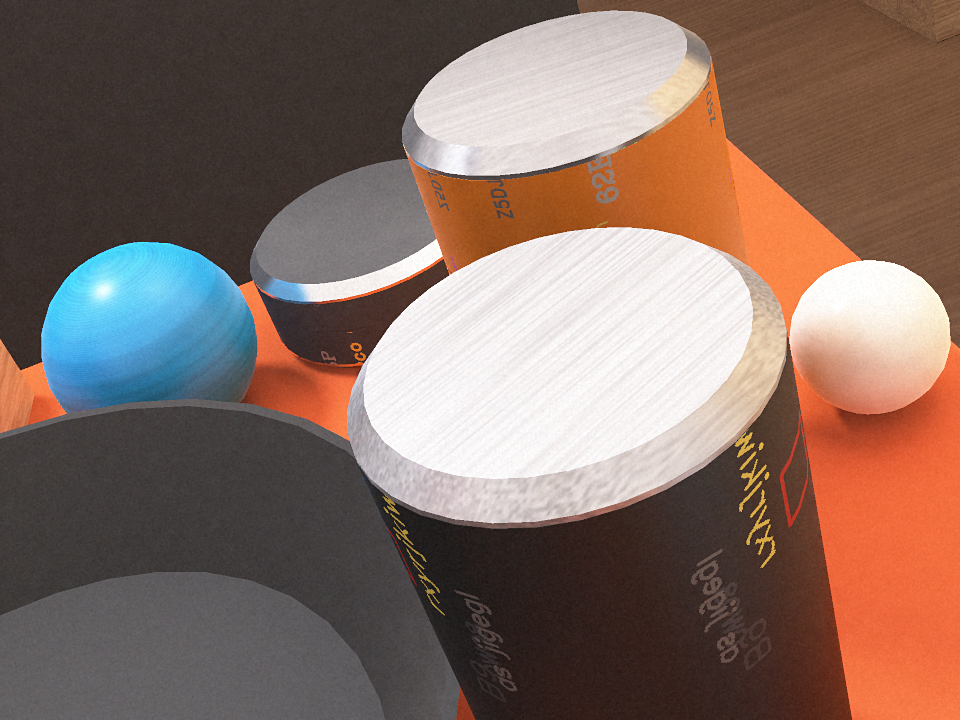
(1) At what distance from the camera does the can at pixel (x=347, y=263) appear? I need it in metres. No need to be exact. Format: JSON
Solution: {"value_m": 0.39}
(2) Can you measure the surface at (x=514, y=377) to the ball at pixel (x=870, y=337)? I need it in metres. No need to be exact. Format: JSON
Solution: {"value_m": 0.15}
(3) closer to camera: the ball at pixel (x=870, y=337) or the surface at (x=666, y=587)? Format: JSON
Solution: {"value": "surface at (x=666, y=587)"}
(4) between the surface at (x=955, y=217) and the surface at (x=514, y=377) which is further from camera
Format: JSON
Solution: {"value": "surface at (x=955, y=217)"}
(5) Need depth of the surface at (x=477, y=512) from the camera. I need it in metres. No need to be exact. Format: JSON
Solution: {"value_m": 0.16}
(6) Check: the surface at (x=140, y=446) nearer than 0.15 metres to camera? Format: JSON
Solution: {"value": false}
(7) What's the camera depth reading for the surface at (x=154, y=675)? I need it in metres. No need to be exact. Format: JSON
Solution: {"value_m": 0.31}
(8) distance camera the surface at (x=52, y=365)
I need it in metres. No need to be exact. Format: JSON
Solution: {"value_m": 0.37}
